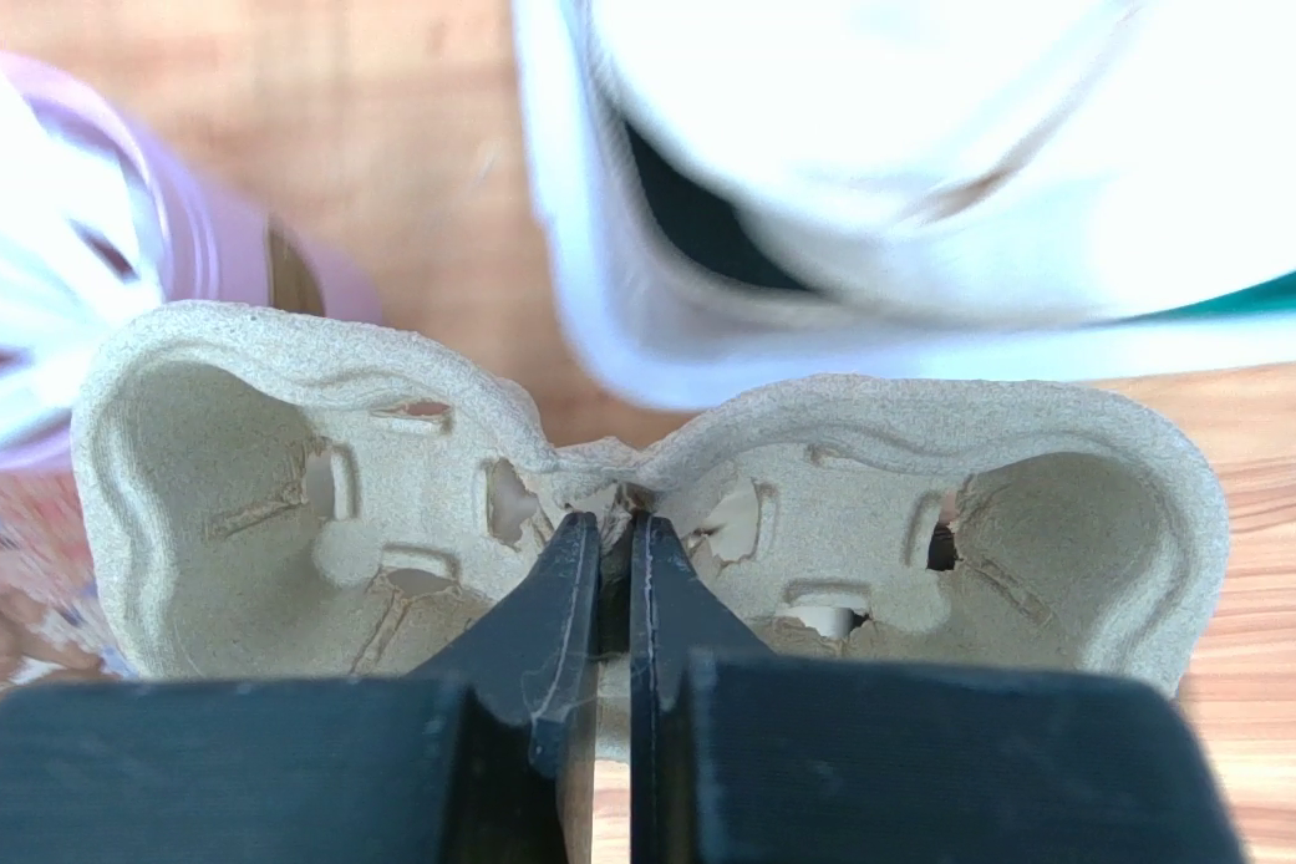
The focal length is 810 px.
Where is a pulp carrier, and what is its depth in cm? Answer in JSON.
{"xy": [293, 468], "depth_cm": 19.0}
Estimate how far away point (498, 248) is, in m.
0.353
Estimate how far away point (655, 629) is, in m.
0.091
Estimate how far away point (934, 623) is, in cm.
17.4
